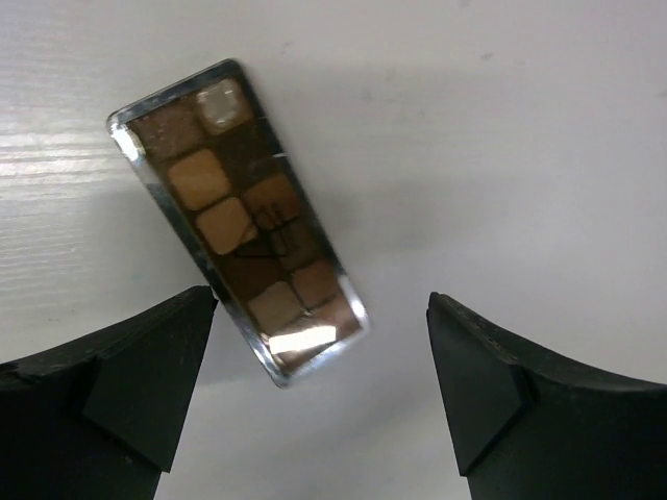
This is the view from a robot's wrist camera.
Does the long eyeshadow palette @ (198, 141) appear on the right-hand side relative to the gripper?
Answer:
no
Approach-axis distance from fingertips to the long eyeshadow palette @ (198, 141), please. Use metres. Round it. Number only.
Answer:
0.05
